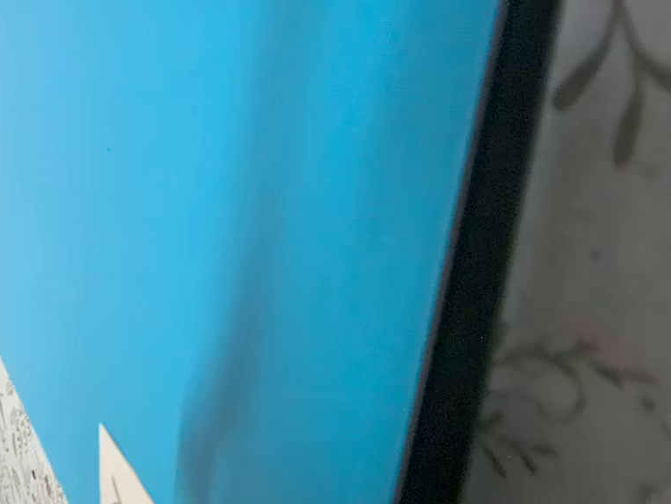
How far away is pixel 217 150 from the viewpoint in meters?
0.098

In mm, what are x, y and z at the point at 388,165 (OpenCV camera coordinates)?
(6, -10, 72)

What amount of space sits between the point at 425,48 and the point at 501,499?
0.184ft

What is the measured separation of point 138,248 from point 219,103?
44 millimetres

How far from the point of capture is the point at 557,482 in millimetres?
78

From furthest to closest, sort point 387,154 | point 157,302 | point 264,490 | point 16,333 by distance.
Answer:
point 16,333 > point 157,302 > point 264,490 > point 387,154

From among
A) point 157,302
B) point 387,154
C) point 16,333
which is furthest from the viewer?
point 16,333

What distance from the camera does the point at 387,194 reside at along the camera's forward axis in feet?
0.238

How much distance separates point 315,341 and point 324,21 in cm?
4.1

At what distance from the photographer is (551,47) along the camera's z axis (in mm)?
67

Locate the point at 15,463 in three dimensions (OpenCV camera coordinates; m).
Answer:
(-0.243, 0.150, 0.413)

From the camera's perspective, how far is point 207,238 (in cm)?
10.3

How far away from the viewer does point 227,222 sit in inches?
3.85

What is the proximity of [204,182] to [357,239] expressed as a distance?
3.7 cm

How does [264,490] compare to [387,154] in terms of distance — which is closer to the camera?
[387,154]

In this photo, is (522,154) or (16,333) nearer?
(522,154)

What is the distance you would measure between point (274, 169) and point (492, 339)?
0.121 feet

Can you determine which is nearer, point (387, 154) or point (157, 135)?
point (387, 154)

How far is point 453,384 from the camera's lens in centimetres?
8.7

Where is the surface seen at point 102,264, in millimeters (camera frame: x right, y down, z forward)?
(-61, 3, 143)

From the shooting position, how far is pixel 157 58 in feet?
0.361

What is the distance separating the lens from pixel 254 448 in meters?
0.099

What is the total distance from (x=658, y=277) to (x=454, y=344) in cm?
2.8
